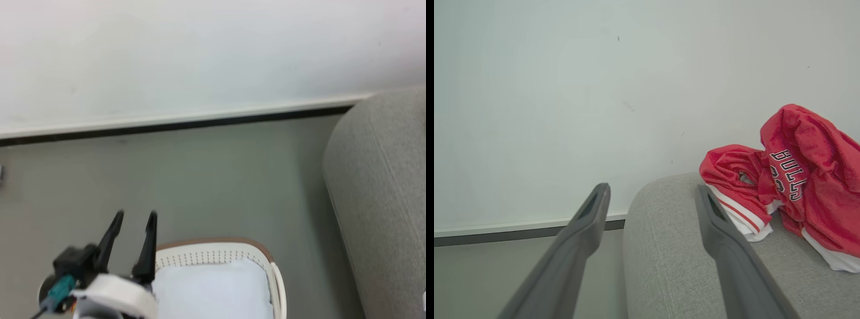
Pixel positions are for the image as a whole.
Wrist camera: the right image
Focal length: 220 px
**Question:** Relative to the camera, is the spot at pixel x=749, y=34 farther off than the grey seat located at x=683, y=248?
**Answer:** Yep

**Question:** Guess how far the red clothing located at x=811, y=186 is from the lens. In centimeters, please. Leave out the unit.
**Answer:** 23.0

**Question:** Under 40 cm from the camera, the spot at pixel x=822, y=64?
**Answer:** Nope

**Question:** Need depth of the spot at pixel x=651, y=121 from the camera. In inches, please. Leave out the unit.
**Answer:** 25.1

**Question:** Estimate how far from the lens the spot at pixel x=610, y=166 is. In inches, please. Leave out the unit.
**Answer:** 26.6

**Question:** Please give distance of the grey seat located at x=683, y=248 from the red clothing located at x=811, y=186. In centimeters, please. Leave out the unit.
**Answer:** 16.9

